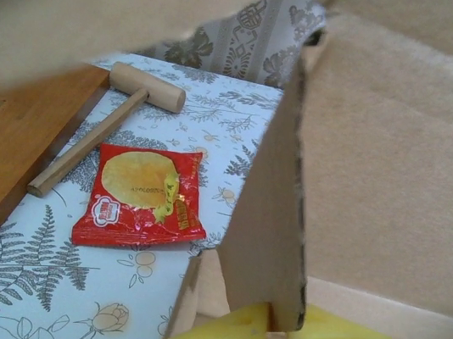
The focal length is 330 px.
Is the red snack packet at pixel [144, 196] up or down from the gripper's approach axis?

The gripper should go down.

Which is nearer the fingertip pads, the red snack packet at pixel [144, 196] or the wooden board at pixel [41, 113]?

It's the red snack packet that's closer.

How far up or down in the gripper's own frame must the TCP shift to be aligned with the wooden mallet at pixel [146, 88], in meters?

The gripper should go 0.026 m up.

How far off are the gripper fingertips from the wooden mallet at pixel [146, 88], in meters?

Around 0.306 m, I'd say.

